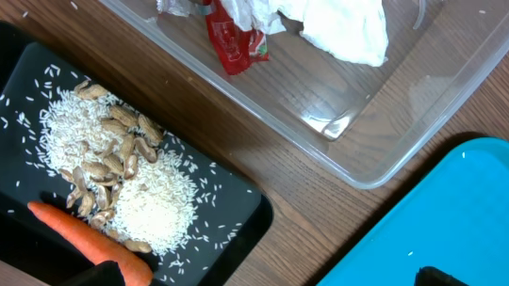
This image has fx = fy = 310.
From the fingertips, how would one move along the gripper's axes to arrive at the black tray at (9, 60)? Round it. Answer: 22cm to the left, 4cm up, 20cm forward
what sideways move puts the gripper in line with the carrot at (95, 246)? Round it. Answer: 17cm to the left
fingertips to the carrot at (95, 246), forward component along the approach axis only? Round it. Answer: about 16cm
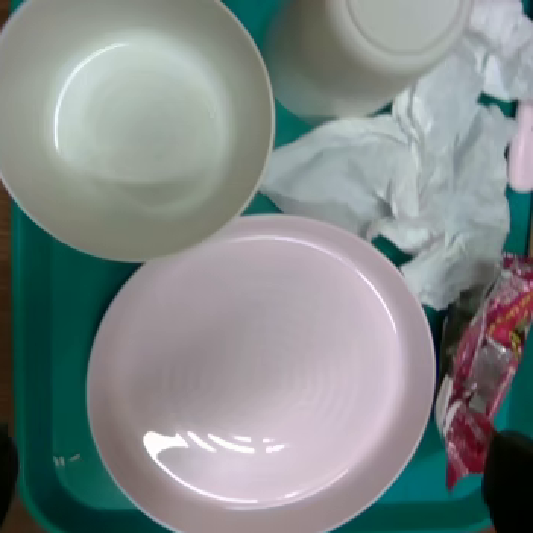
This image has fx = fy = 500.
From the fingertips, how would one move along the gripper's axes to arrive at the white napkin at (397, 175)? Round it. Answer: 7cm to the right, 1cm up, 18cm forward
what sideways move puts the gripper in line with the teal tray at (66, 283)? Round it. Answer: 10cm to the left
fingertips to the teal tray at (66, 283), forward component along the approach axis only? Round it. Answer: about 16cm
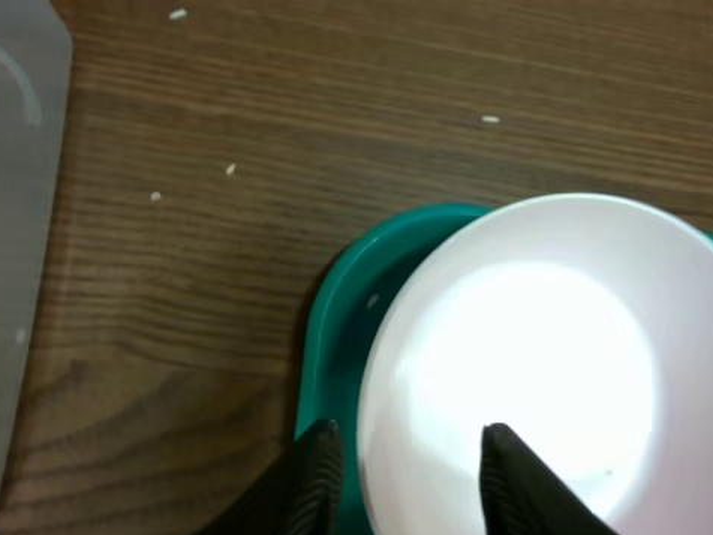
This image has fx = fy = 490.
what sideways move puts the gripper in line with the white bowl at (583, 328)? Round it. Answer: 6cm to the right
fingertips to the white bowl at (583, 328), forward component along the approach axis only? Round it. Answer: about 7cm
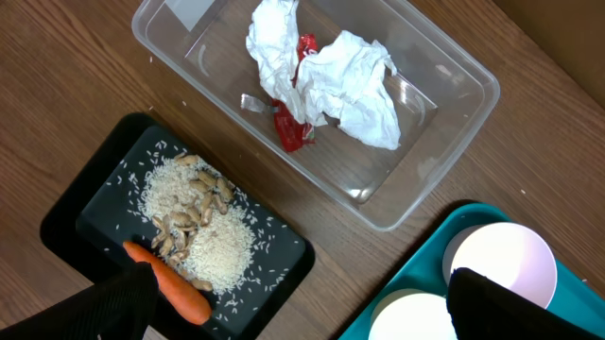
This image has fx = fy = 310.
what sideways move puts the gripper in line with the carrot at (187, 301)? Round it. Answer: 14cm to the left
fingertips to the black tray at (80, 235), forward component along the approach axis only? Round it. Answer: about 23cm
